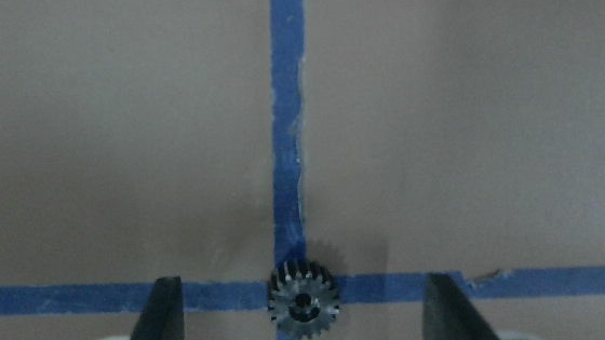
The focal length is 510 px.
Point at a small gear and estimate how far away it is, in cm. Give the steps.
Position in the image: (304, 291)
Endpoints: (303, 260), (303, 336)
Apparent size = 336 - 260 = 76 px
Actual size ≈ 2.4 cm
Depth = focal length · actual size / apparent size = 510 · 2.4 / 76 = 16.1 cm
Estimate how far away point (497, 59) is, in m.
0.152
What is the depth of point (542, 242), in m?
0.166
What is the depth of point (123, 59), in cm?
15.1
